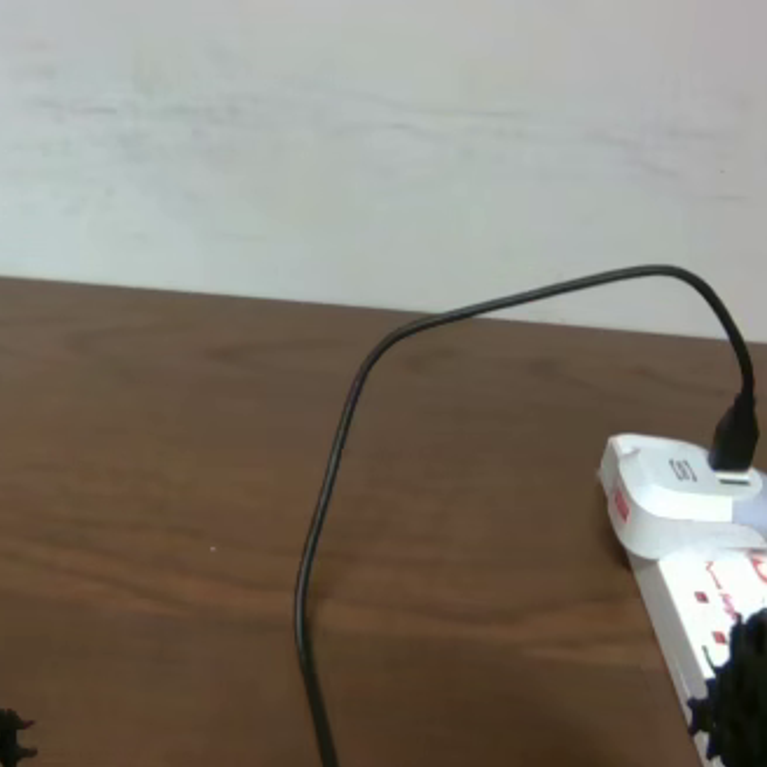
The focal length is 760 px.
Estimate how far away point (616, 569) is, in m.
0.360
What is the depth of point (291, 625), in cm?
32.2
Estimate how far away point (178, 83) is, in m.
0.549
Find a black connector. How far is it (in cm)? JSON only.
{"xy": [733, 447], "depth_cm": 33.2}
